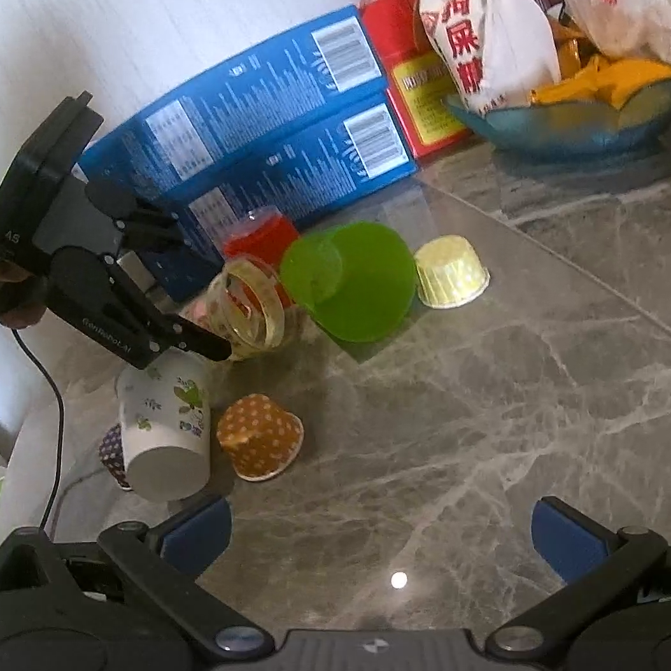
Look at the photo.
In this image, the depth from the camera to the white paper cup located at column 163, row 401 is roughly 10 inches.
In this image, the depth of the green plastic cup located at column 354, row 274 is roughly 11 inches.
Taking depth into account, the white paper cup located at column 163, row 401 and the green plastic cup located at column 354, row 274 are 5 inches apart.
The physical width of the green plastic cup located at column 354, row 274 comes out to 3 inches.
